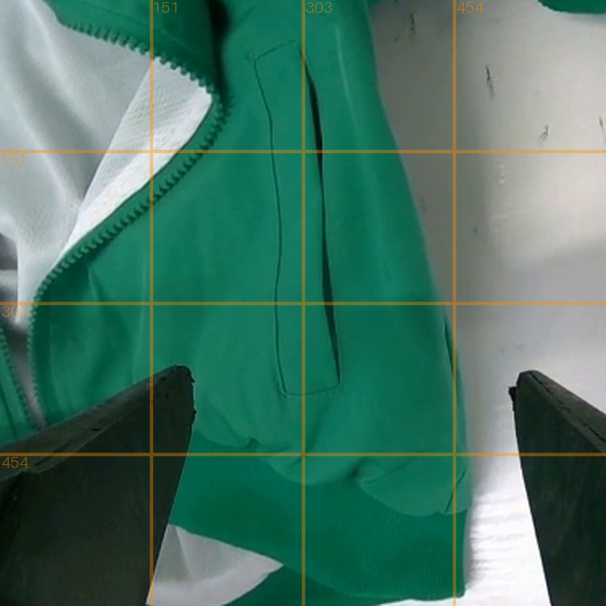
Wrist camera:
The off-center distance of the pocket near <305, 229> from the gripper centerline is 1.8 cm to the left.
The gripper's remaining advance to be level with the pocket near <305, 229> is 7.3 cm.
